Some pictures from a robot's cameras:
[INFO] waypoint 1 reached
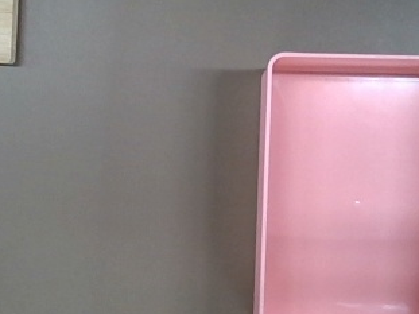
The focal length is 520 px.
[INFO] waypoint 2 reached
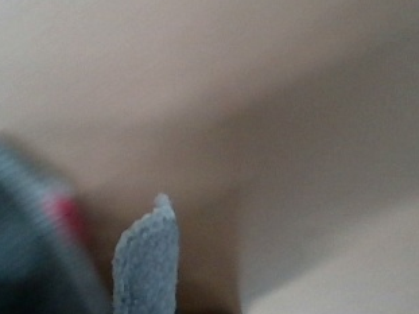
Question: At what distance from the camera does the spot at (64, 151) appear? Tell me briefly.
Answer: 190 mm.

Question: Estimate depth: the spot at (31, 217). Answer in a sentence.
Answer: Its depth is about 195 mm.

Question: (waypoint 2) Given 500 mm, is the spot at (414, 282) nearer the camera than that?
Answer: Yes.

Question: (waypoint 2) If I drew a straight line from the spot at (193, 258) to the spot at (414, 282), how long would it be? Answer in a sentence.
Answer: It comes to 96 mm.

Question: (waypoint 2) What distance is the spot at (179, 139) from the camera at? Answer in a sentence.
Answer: The spot at (179, 139) sits about 189 mm away.

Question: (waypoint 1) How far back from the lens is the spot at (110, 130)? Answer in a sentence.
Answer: The spot at (110, 130) sits about 581 mm away.

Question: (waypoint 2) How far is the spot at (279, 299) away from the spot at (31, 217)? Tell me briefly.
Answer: Around 111 mm.

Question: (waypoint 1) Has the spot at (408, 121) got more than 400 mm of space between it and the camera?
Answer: Yes.

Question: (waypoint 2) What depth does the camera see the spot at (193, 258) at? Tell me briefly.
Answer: Somewhere near 216 mm.

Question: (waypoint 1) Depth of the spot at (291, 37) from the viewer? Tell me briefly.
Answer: About 580 mm.

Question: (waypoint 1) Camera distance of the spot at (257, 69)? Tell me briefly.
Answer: Roughly 582 mm from the viewpoint.

